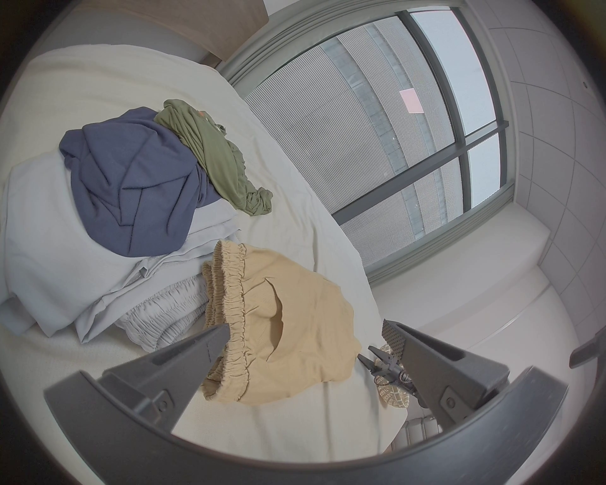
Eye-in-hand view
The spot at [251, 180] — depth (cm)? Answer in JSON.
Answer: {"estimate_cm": 40.5}
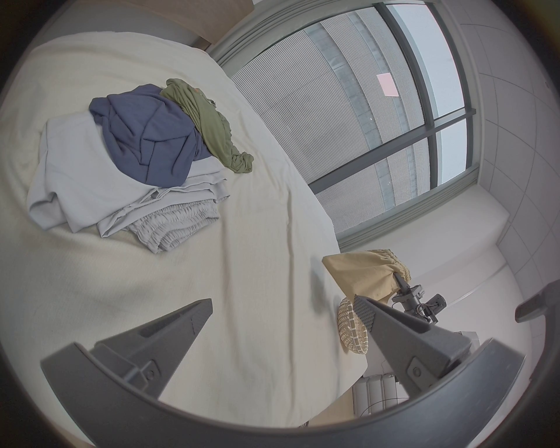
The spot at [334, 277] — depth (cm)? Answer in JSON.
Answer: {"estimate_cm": 46.0}
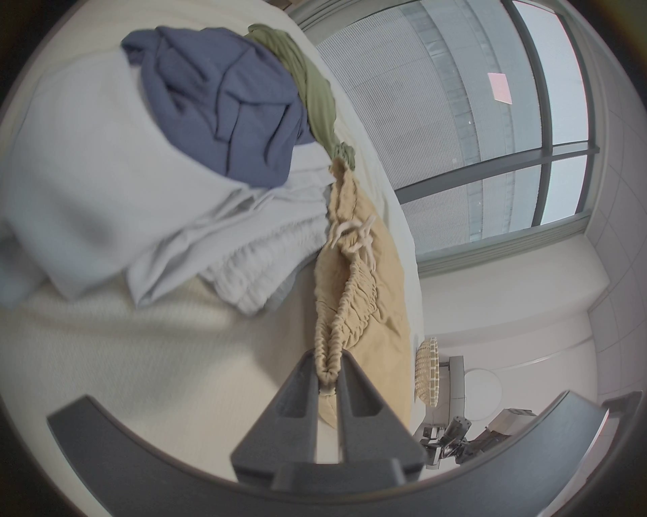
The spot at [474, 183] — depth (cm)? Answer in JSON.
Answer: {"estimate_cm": 117.4}
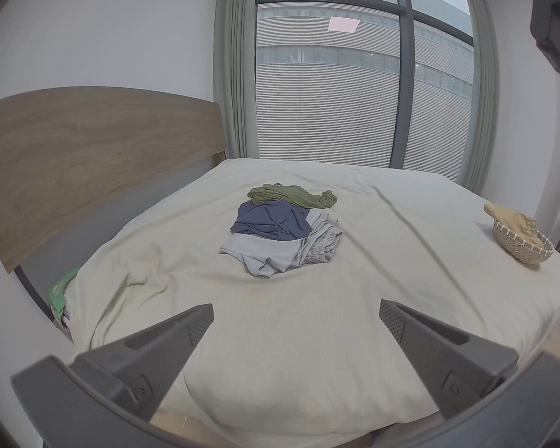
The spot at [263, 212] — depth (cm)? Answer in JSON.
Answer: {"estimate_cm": 51.6}
